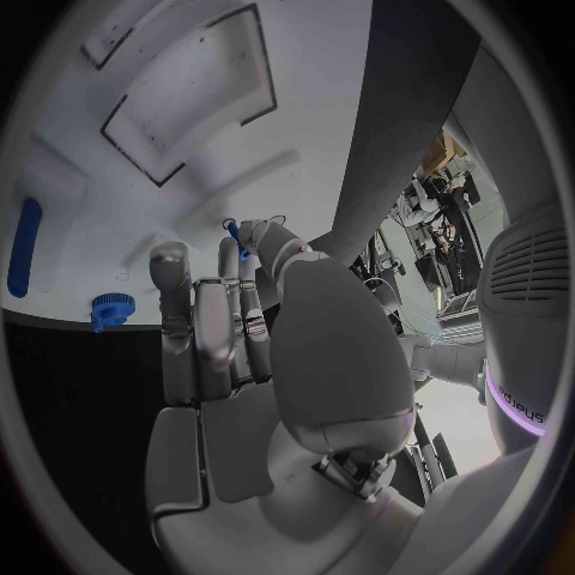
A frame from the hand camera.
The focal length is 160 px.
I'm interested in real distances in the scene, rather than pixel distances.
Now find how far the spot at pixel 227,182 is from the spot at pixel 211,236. 1.9 in
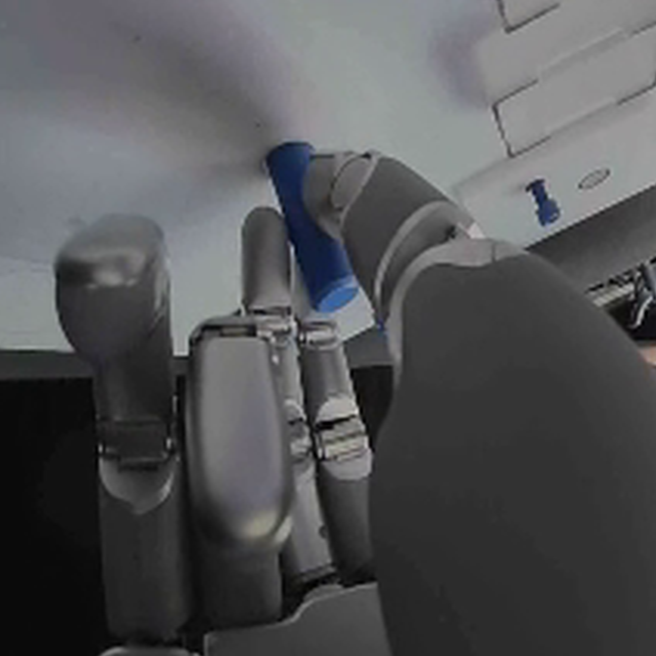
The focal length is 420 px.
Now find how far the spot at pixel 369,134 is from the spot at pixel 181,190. 2.8 in
